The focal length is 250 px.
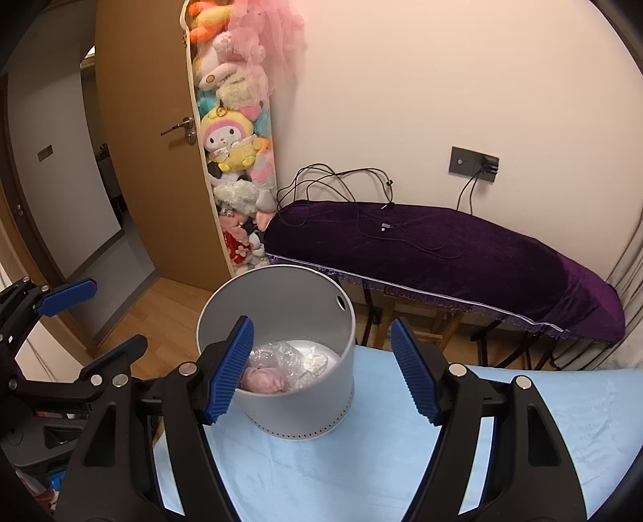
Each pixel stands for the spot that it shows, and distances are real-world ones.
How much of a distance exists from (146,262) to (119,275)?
0.32m

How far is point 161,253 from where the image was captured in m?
1.41

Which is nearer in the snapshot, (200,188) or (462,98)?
(462,98)

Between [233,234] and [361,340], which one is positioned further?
[361,340]

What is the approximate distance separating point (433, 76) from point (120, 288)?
90.82 inches

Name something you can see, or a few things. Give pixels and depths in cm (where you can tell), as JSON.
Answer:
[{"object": "grey bin", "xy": [305, 418], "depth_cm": 30.6}, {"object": "purple-covered bench", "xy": [462, 249], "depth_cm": 61.9}, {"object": "light blue sheet", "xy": [362, 474]}]

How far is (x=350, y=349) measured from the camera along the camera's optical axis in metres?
0.28

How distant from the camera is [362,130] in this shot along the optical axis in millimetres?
727

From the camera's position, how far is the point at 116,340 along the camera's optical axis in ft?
3.64

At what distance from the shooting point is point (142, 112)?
0.77 m

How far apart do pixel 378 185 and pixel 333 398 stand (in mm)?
707

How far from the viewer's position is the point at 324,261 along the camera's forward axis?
0.73 metres

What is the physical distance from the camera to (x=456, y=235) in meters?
0.66

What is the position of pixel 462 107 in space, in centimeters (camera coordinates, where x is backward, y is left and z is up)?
(-55.8, -43.2, 46.5)

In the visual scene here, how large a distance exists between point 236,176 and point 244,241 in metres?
0.25

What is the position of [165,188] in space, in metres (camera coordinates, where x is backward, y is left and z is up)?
(-1.021, 0.779, 0.350)

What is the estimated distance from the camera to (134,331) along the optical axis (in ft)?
3.87

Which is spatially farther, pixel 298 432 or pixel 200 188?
pixel 200 188
